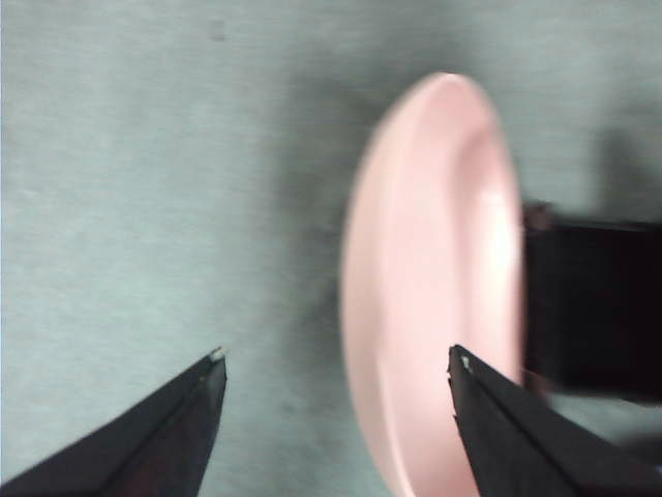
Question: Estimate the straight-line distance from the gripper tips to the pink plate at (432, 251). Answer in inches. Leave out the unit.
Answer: 5.7

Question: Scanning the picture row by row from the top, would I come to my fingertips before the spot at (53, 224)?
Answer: no

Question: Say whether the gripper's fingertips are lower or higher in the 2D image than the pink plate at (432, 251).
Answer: lower

